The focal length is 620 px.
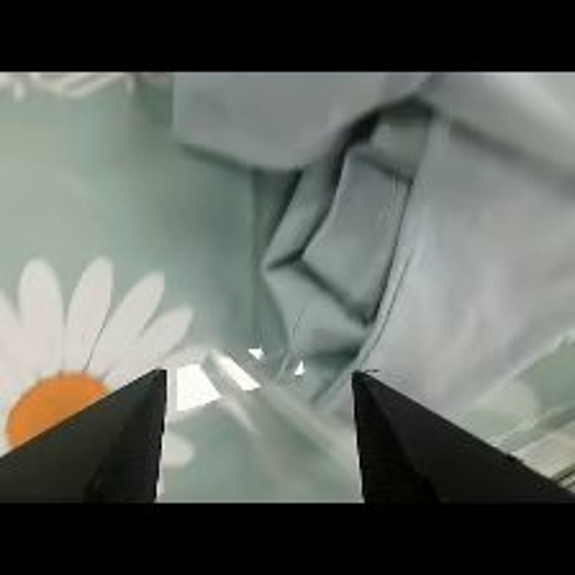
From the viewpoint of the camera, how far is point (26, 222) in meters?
0.197

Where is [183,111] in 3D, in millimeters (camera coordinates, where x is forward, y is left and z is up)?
(209, 29, 63)

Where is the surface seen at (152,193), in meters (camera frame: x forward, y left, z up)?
(0.217, 0.041, 0.036)

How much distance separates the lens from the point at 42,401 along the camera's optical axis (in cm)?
21.8

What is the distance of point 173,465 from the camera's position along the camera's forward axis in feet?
0.860

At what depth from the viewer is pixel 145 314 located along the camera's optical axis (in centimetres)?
23.0

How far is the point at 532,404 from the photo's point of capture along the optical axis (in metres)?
0.411

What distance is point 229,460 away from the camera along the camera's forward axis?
27.9 cm

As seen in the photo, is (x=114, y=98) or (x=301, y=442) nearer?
(x=114, y=98)

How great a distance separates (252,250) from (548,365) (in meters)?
0.254

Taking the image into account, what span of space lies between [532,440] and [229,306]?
0.923 ft

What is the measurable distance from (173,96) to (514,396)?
0.297m

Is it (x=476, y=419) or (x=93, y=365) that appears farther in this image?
(x=476, y=419)

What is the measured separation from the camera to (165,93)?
0.209 metres

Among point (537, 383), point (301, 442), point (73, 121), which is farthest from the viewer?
point (537, 383)

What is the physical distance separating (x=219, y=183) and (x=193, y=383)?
83mm

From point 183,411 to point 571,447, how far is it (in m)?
0.339

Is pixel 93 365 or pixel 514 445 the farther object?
pixel 514 445

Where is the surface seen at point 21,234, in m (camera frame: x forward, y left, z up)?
(0.198, 0.079, 0.020)

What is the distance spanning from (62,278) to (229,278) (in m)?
0.066

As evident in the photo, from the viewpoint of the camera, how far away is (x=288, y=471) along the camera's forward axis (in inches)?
12.00

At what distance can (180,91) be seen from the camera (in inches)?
8.03

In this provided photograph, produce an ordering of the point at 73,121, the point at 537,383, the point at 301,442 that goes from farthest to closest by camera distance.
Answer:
the point at 537,383 → the point at 301,442 → the point at 73,121
